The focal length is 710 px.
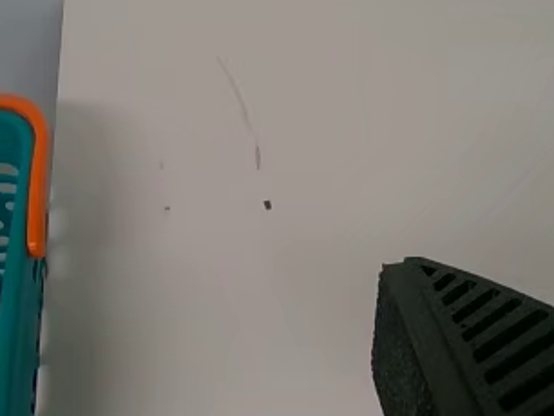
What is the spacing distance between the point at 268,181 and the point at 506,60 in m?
0.177

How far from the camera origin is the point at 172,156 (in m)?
0.428

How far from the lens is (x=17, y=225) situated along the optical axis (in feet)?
1.072

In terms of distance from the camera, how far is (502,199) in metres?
0.405

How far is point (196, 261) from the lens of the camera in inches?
15.21

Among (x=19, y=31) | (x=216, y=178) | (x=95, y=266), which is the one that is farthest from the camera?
(x=19, y=31)

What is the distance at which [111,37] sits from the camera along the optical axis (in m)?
0.490

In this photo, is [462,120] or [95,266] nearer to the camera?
[95,266]

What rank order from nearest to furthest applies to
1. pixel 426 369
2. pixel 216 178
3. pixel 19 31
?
pixel 426 369 → pixel 216 178 → pixel 19 31

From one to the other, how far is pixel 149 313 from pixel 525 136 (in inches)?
9.53

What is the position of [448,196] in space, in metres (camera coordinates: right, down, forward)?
(0.095, -0.007, 0.407)

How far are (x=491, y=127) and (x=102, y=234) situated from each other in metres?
0.239

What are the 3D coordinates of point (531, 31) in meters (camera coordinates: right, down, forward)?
(0.165, -0.115, 0.478)

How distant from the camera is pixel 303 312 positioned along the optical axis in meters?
0.368

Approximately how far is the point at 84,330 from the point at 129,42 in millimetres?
217

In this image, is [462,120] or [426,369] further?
[462,120]

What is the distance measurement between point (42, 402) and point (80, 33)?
0.883 ft

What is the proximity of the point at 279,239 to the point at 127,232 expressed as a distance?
8.7cm

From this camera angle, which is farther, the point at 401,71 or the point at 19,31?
the point at 19,31

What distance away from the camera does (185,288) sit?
1.237 feet

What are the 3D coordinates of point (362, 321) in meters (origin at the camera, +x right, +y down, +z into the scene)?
(0.043, 0.058, 0.365)

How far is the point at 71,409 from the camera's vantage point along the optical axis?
0.341 meters

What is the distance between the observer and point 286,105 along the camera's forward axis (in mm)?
448
